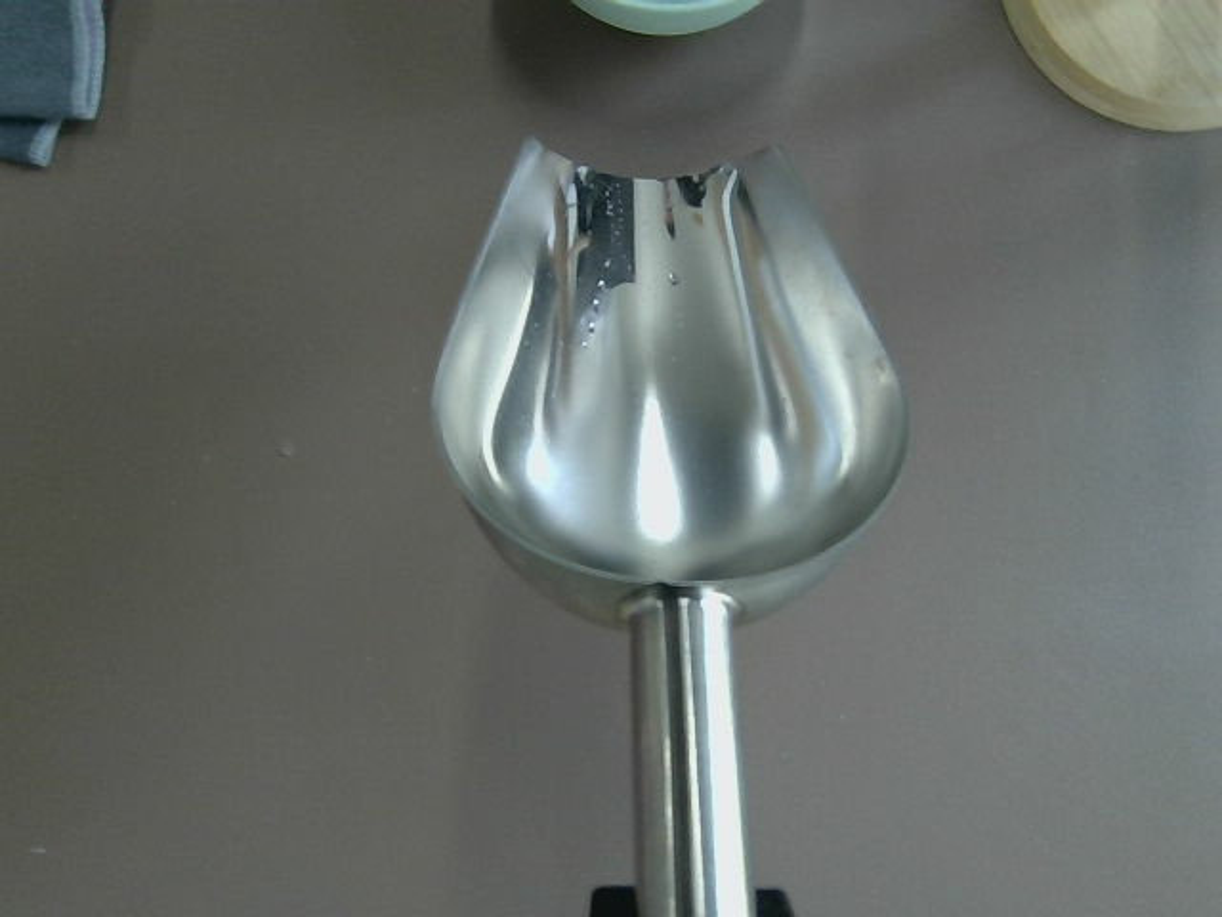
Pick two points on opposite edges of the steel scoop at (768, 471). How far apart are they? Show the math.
Physical size ~ 6.9 cm
Edges: (526, 576), (903, 413)
Size in pixels = sqrt((903 - 526)**2 + (576 - 413)**2) = 411 px
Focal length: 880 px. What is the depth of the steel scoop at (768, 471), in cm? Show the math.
Depth = focal length * physical size / size in pixels = 880 * 6.9 / 411 = 14.8 cm
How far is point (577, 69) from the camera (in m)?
0.39
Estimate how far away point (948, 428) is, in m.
0.37
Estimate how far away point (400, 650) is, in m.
0.37
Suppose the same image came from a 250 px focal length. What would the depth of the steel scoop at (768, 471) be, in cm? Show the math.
Depth = focal length * physical size / size in pixels = 250 * 6.9 / 411 = 4.2 cm
